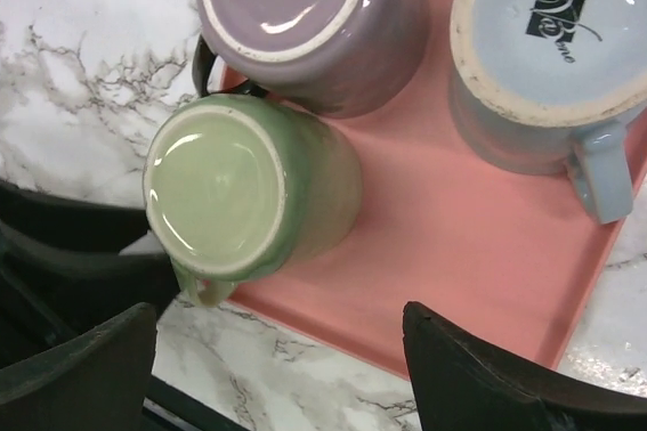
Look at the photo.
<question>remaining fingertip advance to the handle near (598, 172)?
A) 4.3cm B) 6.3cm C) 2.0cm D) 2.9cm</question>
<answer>A)</answer>
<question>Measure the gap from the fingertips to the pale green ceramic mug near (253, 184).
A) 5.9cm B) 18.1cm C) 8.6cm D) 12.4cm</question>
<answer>A)</answer>
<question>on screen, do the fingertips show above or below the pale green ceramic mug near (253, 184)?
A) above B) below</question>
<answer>B)</answer>
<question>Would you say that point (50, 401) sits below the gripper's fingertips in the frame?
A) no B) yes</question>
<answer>B)</answer>
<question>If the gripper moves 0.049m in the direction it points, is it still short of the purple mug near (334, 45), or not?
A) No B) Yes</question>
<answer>B)</answer>
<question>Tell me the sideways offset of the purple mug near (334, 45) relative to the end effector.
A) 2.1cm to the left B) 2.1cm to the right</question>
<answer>B)</answer>
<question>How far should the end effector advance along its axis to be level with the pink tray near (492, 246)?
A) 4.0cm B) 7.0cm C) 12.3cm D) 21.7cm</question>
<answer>B)</answer>
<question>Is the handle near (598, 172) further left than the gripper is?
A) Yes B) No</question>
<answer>B)</answer>
